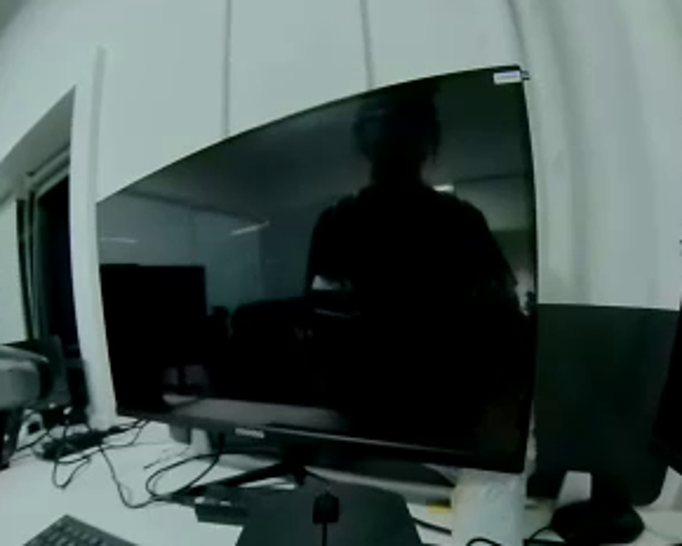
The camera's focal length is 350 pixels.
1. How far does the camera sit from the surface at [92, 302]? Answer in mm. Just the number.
844
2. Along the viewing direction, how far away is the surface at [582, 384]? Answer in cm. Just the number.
34.0
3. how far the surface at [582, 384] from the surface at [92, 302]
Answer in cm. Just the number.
105.3
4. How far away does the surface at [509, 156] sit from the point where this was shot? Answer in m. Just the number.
0.296
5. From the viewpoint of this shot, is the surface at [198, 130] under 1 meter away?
Yes
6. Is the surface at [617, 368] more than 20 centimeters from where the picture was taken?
Yes
